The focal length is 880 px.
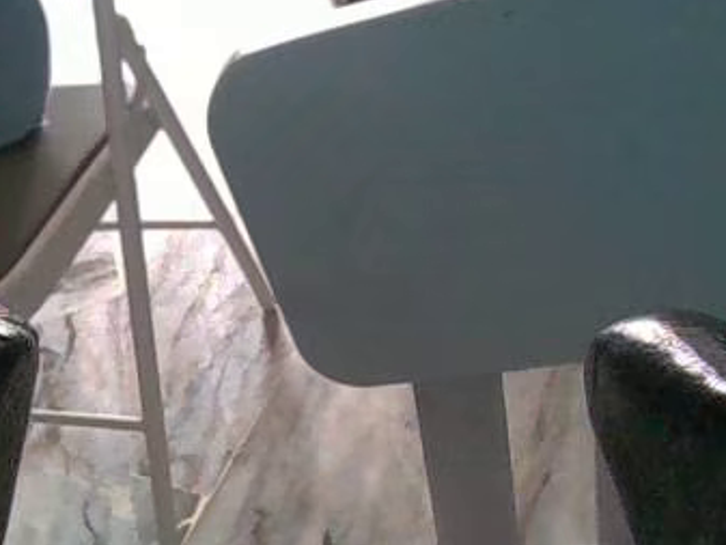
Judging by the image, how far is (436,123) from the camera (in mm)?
391

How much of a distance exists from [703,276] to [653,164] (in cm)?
6.4

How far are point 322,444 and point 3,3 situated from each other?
56.1 cm

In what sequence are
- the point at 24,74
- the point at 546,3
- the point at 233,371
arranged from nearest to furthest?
the point at 546,3, the point at 24,74, the point at 233,371

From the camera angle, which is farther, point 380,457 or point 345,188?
point 380,457

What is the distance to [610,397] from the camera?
101mm

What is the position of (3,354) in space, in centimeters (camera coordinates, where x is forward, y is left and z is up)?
(8.5, 3.6, -0.8)

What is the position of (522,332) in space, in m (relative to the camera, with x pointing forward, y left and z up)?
(0.447, -0.078, -0.030)

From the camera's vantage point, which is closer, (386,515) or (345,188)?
(345,188)

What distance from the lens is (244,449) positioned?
990 mm

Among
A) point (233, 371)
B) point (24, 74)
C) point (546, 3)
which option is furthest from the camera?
point (233, 371)

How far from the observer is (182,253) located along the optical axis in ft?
4.064

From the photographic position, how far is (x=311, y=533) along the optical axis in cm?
91.0

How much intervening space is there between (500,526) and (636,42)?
28.5 cm

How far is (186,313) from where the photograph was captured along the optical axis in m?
1.152

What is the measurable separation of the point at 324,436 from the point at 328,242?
1.978 feet

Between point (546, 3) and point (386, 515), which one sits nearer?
point (546, 3)

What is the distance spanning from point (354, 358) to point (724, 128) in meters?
0.198

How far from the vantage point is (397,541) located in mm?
895

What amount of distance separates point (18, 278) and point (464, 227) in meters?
0.423

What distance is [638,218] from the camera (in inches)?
16.10

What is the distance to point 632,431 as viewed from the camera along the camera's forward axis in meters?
0.096

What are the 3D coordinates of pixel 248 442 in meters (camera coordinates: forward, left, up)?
(0.997, 0.132, -0.196)
